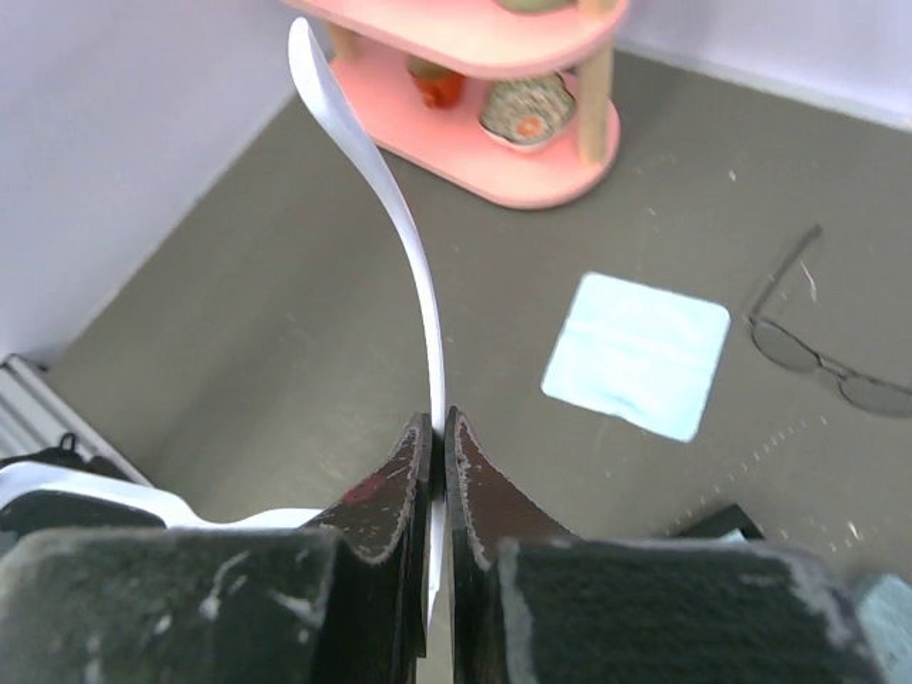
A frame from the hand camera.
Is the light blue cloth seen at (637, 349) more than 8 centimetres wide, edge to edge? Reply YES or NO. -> YES
